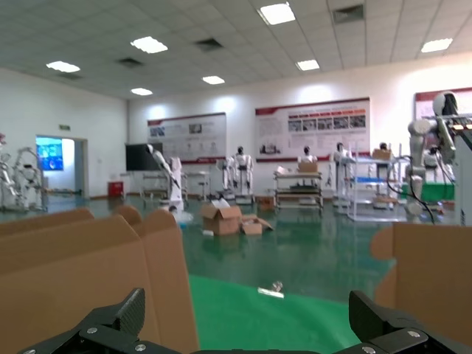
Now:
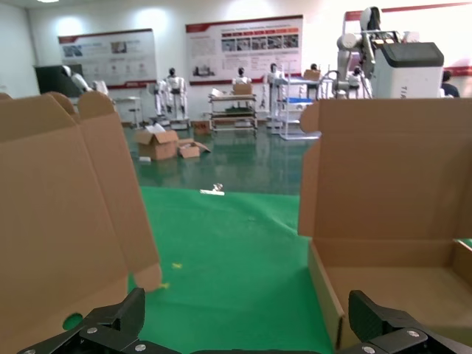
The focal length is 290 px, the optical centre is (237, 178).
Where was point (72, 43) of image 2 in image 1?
[158, 125]
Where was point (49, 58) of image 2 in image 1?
[138, 138]
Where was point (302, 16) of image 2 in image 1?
[368, 98]
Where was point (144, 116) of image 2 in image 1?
[212, 189]
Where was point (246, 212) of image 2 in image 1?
[307, 325]
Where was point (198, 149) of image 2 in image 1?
[260, 226]
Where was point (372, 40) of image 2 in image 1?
[449, 125]
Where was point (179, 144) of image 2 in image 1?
[242, 220]
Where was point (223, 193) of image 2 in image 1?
[282, 295]
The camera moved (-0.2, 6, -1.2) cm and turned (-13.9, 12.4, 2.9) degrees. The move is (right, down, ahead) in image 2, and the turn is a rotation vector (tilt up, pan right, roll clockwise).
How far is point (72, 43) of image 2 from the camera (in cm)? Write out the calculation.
Same point in image 1: (158, 125)
Lens distortion: small
Corrected for the turn = (158, 125) rotated by (13.9, -12.4, -2.9) degrees = (70, 45)
Parallax in x = 70 - 72 = -2 px, too small to triangulate
Depth: about 437.0 cm
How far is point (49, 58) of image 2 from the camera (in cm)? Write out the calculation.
Same point in image 1: (138, 138)
Lens distortion: small
Corrected for the turn = (138, 138) rotated by (13.9, -12.4, -2.9) degrees = (46, 61)
Parallax in x = 46 - 49 = -3 px, too small to triangulate
Depth: about 446.6 cm
